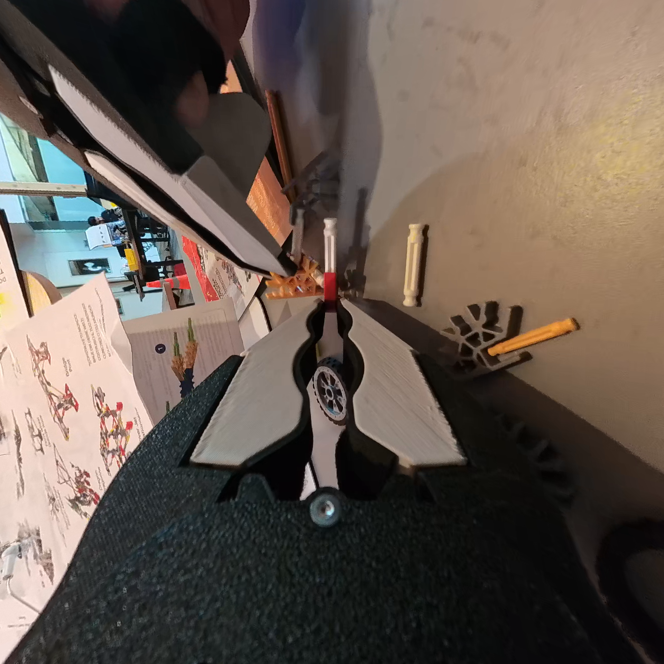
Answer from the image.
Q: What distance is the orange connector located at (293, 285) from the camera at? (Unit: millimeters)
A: Looks like 155mm.
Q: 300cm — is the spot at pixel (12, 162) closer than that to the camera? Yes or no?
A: No
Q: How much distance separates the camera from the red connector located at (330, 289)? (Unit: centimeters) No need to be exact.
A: I'd estimate 14cm.
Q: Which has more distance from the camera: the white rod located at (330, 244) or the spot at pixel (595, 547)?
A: The farther one is the white rod located at (330, 244).
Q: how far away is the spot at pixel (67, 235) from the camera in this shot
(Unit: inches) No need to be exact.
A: 188in from the camera.
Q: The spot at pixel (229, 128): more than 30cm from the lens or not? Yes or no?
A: No
